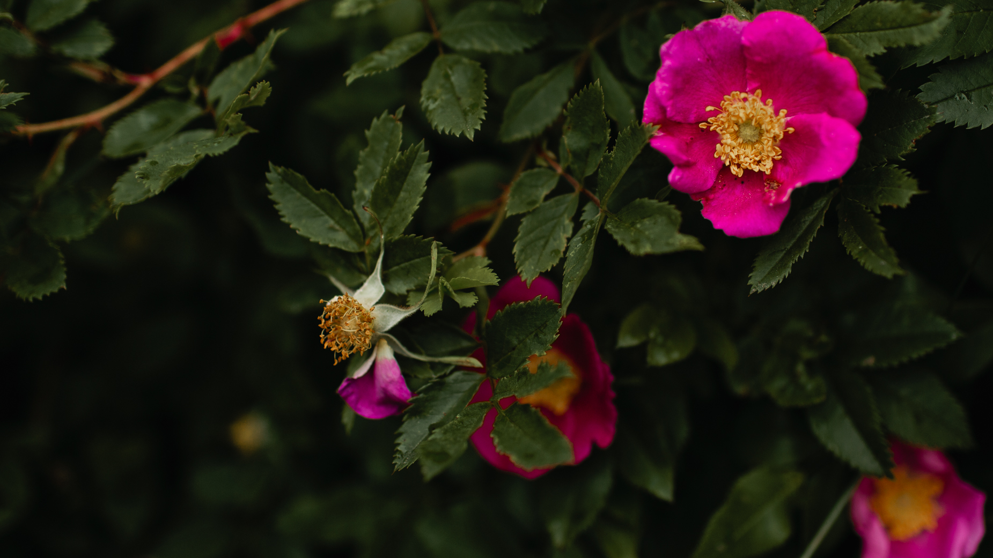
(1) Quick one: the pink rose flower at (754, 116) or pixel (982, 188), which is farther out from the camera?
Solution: pixel (982, 188)
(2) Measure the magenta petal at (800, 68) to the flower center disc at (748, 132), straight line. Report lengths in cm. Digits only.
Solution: 1.8
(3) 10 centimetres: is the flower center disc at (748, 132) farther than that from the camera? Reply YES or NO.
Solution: YES.
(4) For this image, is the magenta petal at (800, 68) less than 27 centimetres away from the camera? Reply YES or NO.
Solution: YES.
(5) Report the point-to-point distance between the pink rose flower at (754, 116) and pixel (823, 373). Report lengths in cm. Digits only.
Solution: 7.7
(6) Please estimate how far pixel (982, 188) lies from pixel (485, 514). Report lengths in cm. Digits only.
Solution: 16.7
